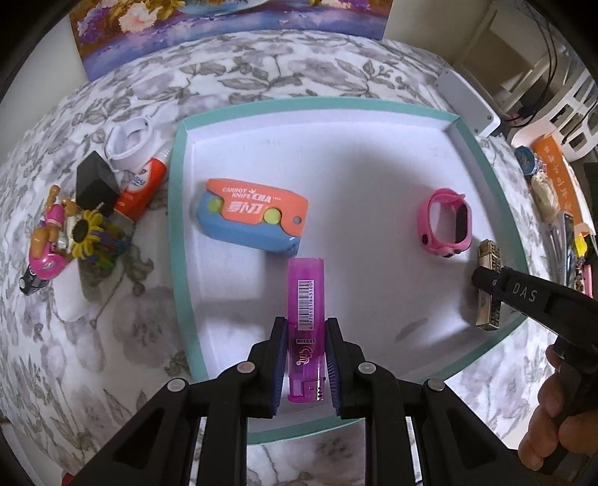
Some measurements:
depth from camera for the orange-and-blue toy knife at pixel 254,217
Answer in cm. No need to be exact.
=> 13 cm
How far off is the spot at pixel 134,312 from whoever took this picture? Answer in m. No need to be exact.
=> 0.13 m
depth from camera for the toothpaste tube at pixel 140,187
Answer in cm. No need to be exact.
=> 14 cm
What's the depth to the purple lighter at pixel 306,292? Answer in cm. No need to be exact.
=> 12 cm
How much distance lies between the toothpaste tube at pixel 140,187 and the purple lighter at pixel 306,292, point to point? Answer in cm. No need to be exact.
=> 15 cm
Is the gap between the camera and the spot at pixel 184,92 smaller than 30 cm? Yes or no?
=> yes
